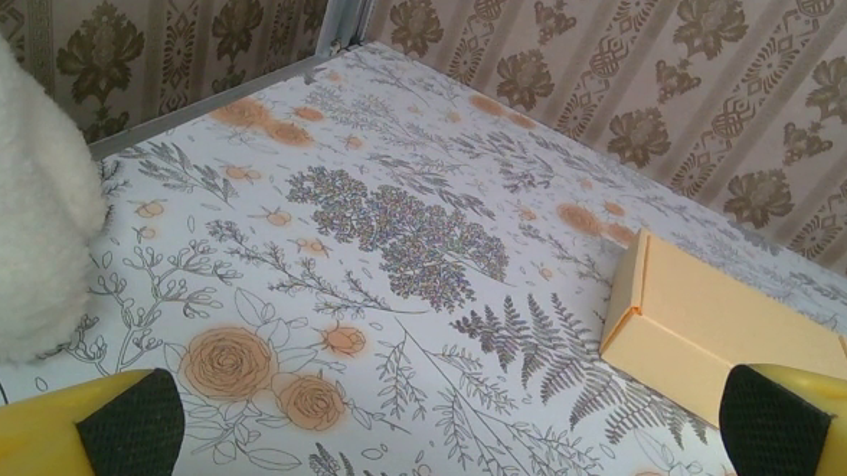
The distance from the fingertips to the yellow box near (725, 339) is 11.4 inches.
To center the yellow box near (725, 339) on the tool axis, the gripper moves 6.4 inches right and 5.9 inches down.
